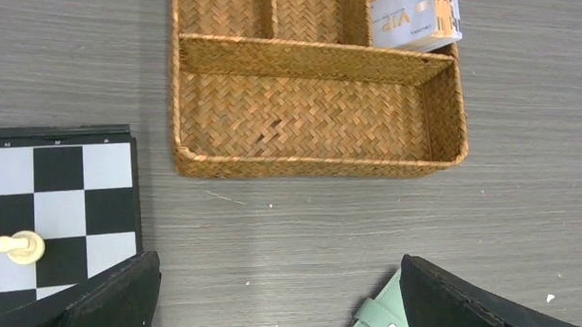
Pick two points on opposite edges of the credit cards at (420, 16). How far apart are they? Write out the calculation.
Physical span ≈ 8.1 cm
Endpoints: (371, 16), (460, 16)
Span in pixels = 460 − 371 = 89 px
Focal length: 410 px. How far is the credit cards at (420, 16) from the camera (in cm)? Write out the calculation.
Depth = focal length × physical span / span in pixels = 410 × 8.1 / 89 = 37.3 cm
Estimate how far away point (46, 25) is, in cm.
36.2
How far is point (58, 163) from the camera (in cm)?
31.5
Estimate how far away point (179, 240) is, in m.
0.360
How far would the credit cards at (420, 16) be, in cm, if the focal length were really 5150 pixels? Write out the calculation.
Depth = focal length × physical span / span in pixels = 5150 × 8.1 / 89 = 468.7 cm
